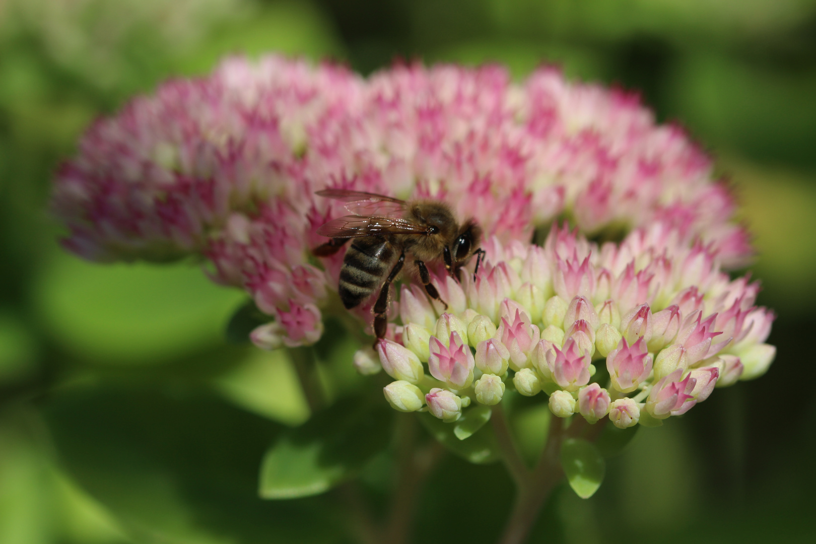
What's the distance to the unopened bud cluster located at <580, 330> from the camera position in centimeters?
9.1
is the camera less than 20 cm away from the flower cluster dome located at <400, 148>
Yes
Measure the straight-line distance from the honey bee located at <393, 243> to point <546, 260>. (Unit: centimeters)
1.4
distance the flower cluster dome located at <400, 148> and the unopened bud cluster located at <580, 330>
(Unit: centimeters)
2.9
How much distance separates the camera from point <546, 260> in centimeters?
9.8
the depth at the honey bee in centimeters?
10.4
